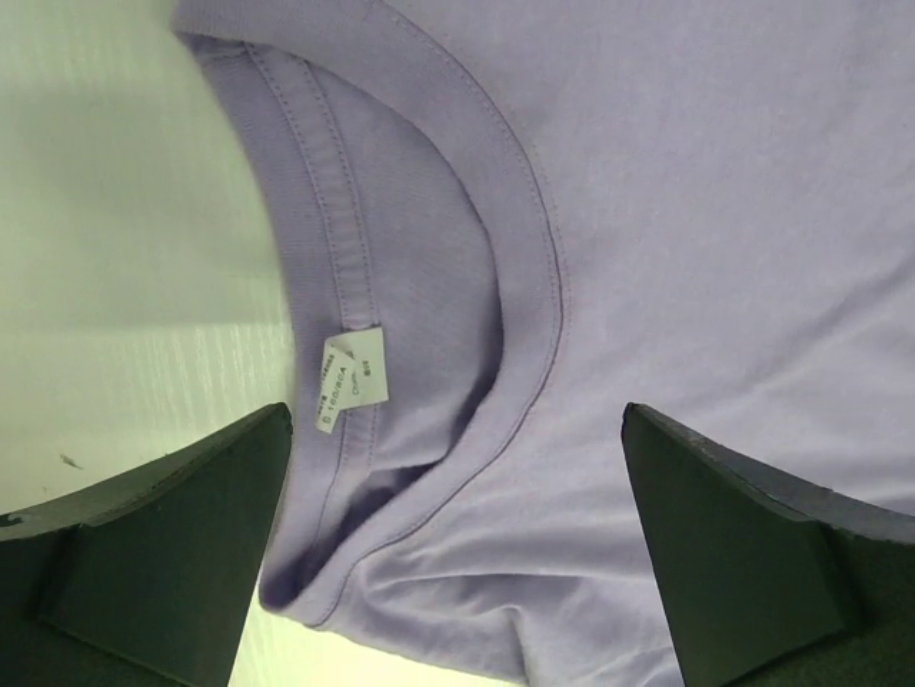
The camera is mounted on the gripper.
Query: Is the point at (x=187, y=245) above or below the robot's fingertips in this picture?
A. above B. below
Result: A. above
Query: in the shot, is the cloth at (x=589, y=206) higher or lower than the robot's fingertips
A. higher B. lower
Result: A. higher
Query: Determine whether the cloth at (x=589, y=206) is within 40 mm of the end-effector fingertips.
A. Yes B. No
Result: B. No
